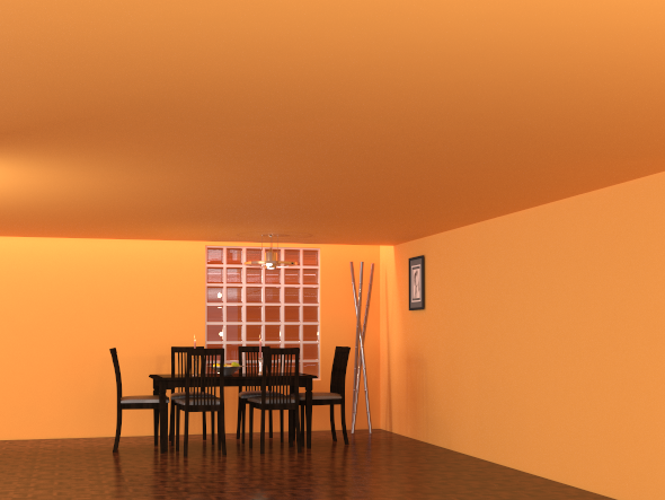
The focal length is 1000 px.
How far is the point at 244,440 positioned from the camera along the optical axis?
8.23 m

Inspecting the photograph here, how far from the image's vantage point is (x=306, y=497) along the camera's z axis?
5.48 meters

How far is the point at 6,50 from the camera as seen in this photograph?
9.61 ft

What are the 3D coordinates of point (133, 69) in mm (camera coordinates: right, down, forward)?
(-610, -552, 3126)

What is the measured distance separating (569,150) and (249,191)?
6.55ft

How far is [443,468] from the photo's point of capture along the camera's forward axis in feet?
21.7

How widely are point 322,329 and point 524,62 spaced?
6.55 meters

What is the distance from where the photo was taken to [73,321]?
8.84 meters

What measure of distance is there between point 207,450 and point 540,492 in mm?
3042

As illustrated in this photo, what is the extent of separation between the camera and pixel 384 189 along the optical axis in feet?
18.5

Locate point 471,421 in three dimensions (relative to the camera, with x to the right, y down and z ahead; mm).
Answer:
(1030, 1267, 7312)

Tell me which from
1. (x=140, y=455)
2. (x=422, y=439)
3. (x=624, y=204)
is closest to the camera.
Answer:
(x=624, y=204)

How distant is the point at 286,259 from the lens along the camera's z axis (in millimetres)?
9396

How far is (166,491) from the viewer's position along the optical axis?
18.8ft

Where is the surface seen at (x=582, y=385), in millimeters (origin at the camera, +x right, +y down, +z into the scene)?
(1452, 786, 5736)

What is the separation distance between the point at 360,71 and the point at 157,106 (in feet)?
2.84

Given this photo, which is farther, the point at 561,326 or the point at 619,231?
the point at 561,326

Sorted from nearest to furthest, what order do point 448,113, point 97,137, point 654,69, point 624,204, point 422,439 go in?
1. point 654,69
2. point 448,113
3. point 97,137
4. point 624,204
5. point 422,439

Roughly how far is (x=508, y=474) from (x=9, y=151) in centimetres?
364

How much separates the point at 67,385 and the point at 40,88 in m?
5.84

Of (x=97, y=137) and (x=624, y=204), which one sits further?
(x=624, y=204)

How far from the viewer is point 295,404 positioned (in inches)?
301

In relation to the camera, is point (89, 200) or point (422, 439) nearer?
point (89, 200)
